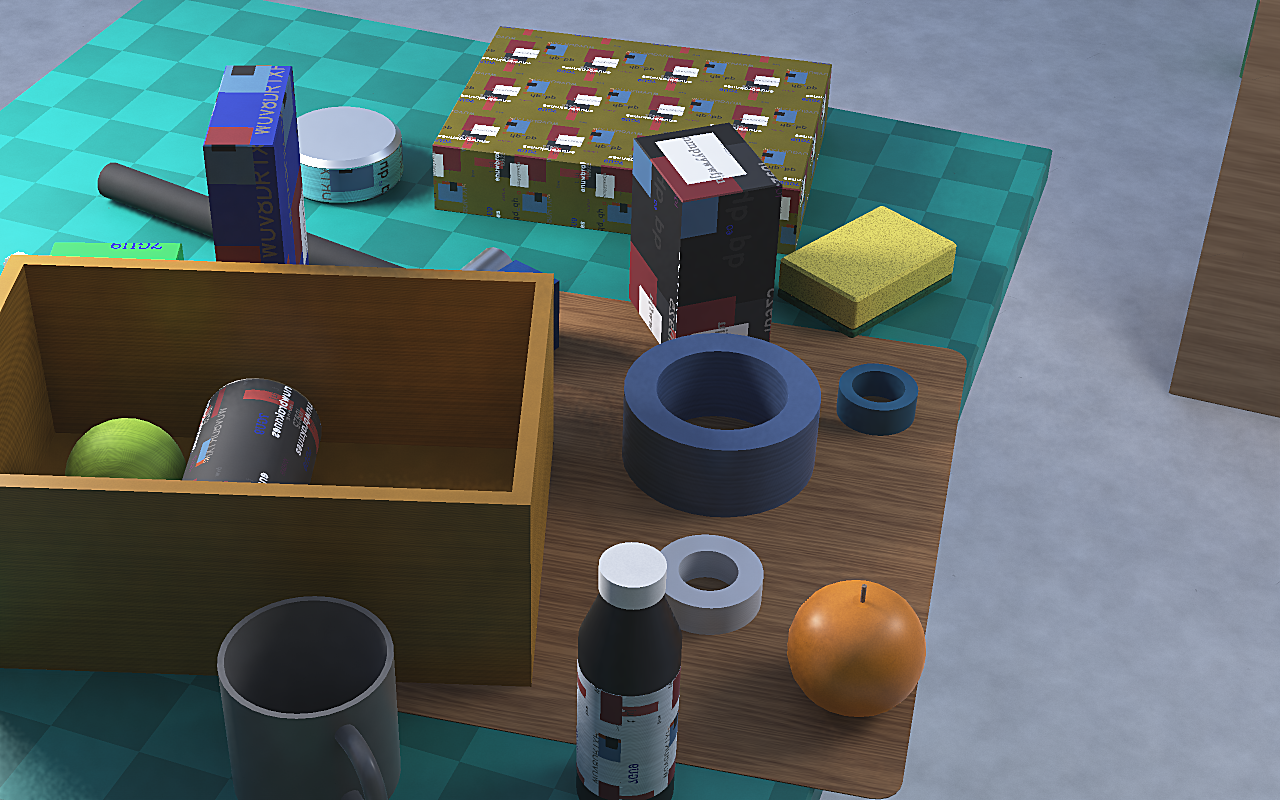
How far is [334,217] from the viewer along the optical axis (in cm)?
136.8

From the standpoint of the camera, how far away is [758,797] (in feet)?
3.141

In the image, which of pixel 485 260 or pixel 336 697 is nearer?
pixel 336 697

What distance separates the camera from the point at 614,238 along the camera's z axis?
135.7 centimetres

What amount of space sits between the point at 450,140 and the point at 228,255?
0.275 m

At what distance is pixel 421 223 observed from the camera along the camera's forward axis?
1365 millimetres

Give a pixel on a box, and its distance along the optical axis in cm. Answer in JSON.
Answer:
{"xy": [703, 234], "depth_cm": 118.6}

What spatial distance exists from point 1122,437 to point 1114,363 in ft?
0.498

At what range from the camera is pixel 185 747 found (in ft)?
3.191

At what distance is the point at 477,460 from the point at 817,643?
10.66 inches

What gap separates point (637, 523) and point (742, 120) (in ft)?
1.266

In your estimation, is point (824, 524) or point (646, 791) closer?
point (646, 791)

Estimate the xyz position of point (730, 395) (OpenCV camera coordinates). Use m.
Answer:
(0.054, -0.003, 1.188)

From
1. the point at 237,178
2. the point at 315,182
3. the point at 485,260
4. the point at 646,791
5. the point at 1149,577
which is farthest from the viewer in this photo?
the point at 1149,577

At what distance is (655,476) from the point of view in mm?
1124

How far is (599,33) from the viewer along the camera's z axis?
3157 millimetres

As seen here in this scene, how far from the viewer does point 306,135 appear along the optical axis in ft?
4.552

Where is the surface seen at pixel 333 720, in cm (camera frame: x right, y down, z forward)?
(-13.7, 14.3, 89.1)
